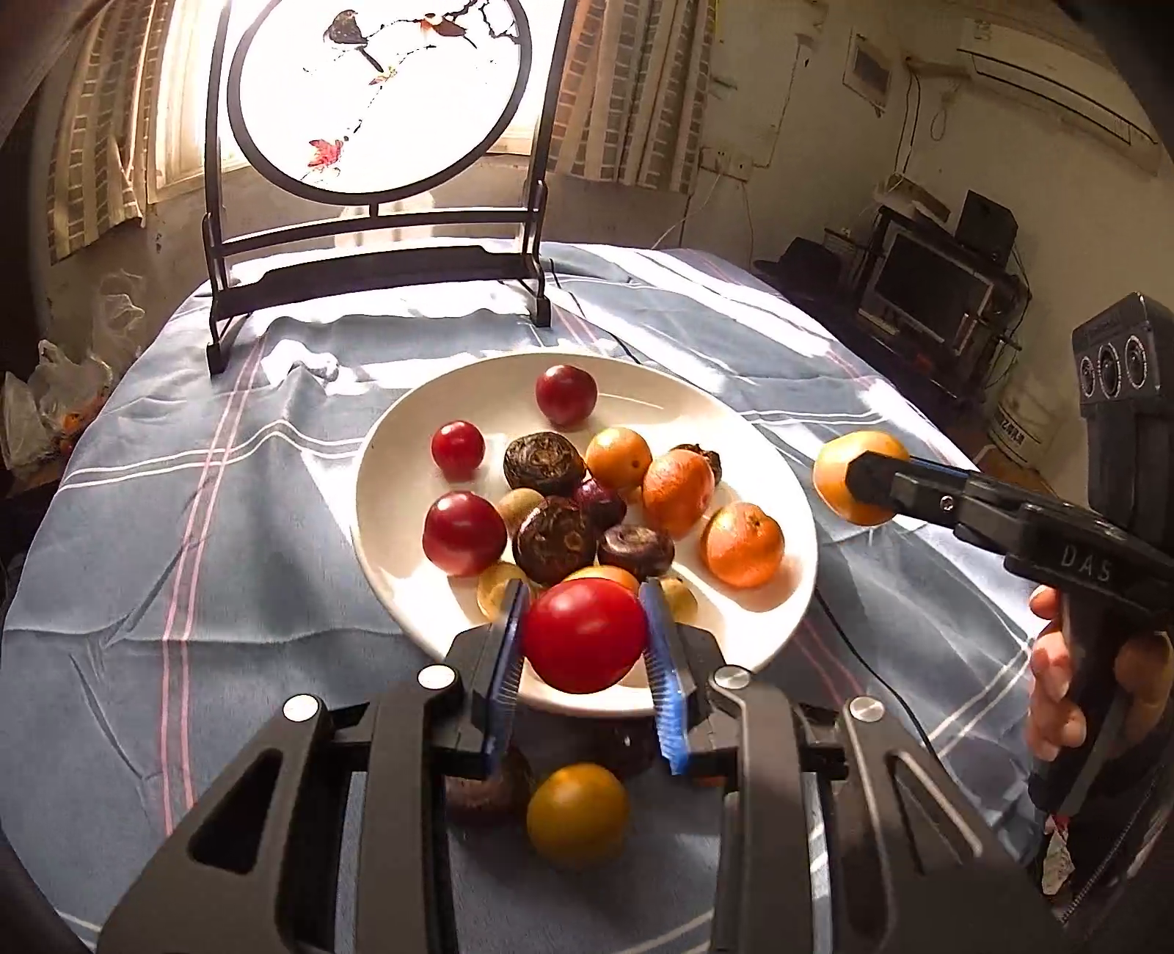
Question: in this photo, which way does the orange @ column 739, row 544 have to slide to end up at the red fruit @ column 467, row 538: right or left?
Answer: Left

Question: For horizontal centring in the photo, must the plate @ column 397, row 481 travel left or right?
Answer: Right

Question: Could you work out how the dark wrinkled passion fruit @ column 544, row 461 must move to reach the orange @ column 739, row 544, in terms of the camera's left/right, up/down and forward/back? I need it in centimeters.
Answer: 9.8 centimeters right; 4.2 centimeters down; 3.3 centimeters back

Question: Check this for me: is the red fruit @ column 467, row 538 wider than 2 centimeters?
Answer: Yep

